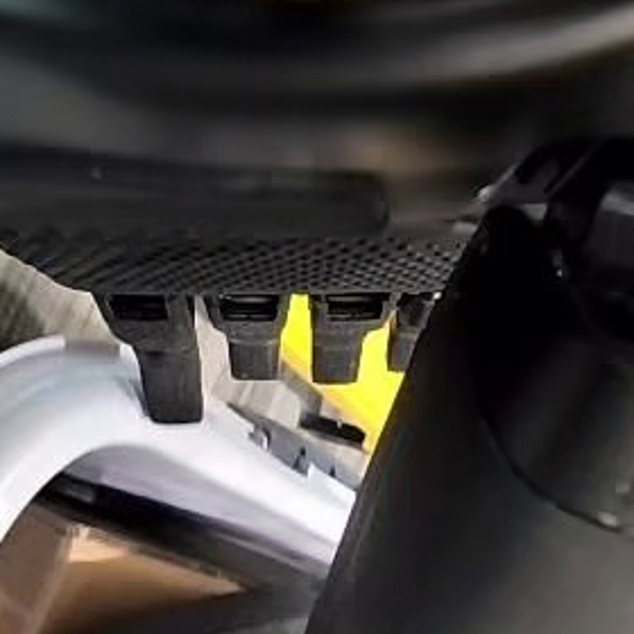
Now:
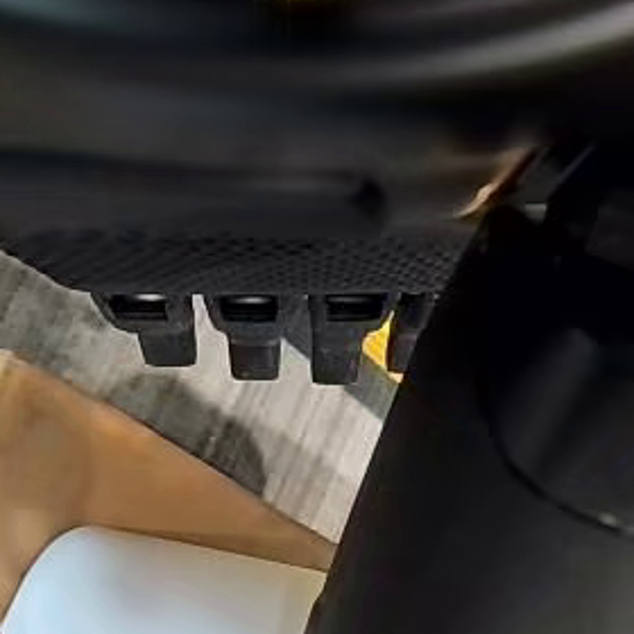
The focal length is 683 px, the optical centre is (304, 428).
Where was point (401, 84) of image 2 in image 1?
on the gripper
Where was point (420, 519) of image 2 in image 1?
on the gripper
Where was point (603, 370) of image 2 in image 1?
on the gripper
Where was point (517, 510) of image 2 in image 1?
on the gripper
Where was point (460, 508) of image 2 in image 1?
on the gripper
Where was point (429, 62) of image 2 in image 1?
on the gripper
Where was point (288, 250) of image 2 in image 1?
on the gripper
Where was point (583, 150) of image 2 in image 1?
on the gripper
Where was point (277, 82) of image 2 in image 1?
on the gripper
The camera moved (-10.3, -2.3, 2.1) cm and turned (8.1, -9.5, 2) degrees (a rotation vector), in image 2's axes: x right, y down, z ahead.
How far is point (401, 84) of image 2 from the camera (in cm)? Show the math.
In image 1: it moves with the camera, so can't triangulate
Depth: about 4.9 cm
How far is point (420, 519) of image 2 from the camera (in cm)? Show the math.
In image 1: it moves with the camera, so can't triangulate
Depth: about 6.8 cm
